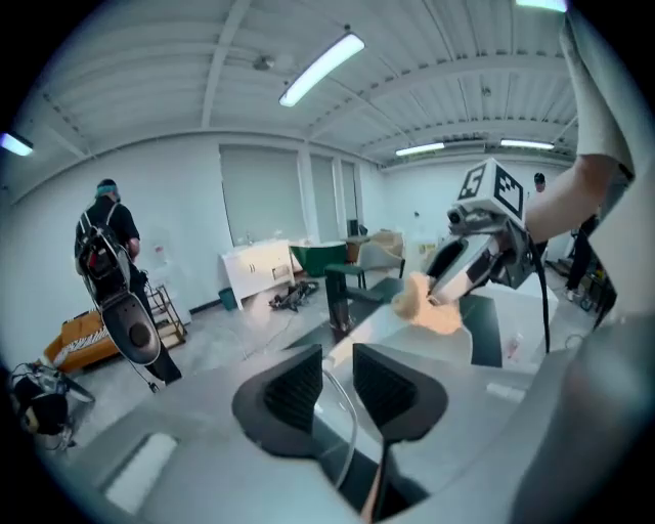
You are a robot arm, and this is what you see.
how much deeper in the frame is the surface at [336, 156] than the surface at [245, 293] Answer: 3.8 feet.
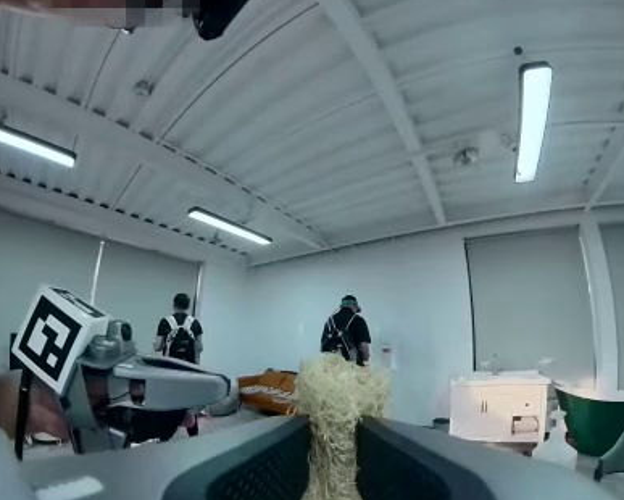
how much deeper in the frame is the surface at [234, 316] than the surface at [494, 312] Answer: 6.7 feet.
